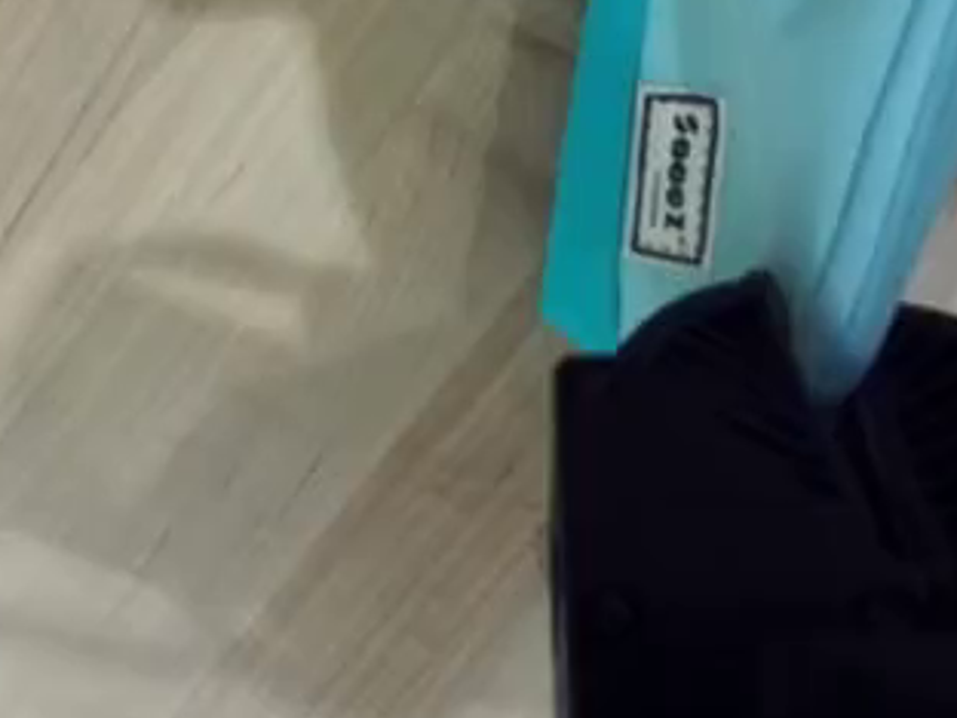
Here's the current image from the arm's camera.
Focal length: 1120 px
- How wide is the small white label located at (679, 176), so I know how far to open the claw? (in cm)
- About 1.6cm, judging by the image.
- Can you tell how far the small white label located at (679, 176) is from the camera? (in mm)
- It's 199mm away.
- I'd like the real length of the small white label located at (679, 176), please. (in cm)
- I'd put the small white label located at (679, 176) at 3.0cm.
